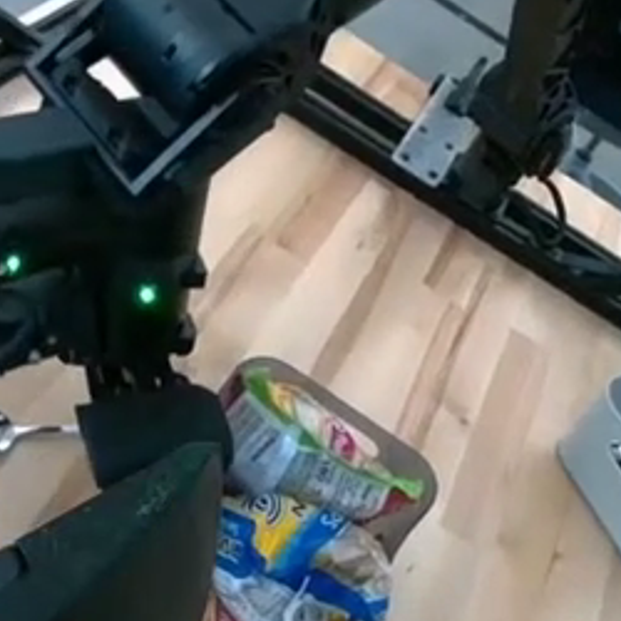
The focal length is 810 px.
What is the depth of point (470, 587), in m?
0.538
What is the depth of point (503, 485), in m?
0.600
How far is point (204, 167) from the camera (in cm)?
30.9
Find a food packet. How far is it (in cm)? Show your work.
Pixel: (306, 458)
Edges: (222, 396), (372, 515)
Size in pixels = √((372 - 222)² + (515 - 396)²) = 191 px
Real size ≈ 10.0 cm
Depth = focal length · real size / size in pixels = 810 · 10.0 / 191 = 42.4 cm
